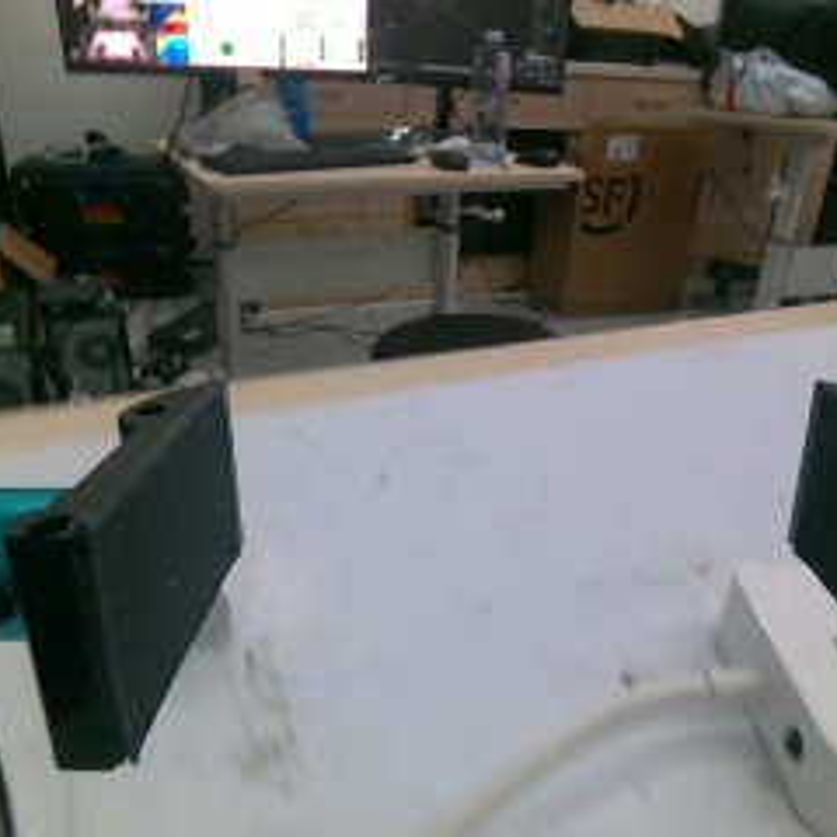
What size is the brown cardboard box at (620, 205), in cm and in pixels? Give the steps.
Physical size ~ 64.5 cm
Edges: (606, 311), (631, 128)
Size in pixels = sqrt((631 - 606)**2 + (311 - 128)**2) = 185 px
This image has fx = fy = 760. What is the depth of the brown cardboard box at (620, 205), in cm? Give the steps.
Distance from the camera = focal length * physical size / size in pixels = 760 * 64.5 / 185 = 265.0 cm
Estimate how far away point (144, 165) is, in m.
2.526
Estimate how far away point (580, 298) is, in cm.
277.0
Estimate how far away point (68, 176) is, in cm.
244.3
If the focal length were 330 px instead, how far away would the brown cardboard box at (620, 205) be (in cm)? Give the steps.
Distance from the camera = focal length * physical size / size in pixels = 330 * 64.5 / 185 = 115.1 cm
